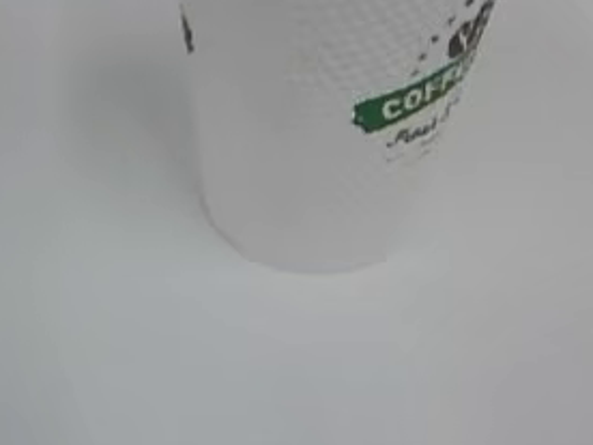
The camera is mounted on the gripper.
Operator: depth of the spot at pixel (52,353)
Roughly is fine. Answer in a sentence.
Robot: The spot at pixel (52,353) has a depth from the camera of 24 centimetres.
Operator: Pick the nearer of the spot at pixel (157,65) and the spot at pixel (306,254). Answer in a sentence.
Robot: Comparing the spot at pixel (157,65) and the spot at pixel (306,254), the smaller distance from the camera belongs to the spot at pixel (306,254).
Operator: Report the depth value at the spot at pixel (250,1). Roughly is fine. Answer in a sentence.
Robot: The z-distance from the camera to the spot at pixel (250,1) is 21 centimetres.
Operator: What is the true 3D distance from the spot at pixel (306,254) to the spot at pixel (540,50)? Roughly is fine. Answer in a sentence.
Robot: The distance separating the spot at pixel (306,254) and the spot at pixel (540,50) is roughly 13 centimetres.
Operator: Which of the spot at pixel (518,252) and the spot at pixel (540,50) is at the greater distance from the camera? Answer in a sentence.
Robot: Comparing the spot at pixel (518,252) with the spot at pixel (540,50), the object at greater depth is the spot at pixel (540,50).
